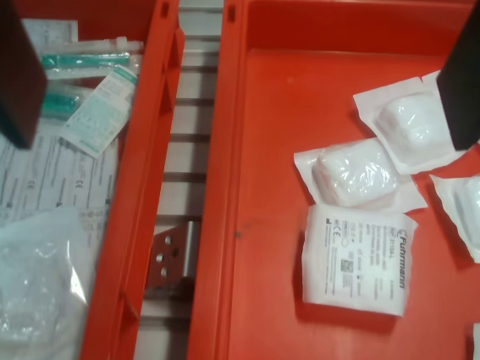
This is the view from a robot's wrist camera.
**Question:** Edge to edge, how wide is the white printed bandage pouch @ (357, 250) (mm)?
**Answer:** It's about 74 mm across.

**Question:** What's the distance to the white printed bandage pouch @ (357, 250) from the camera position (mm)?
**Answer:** About 359 mm.

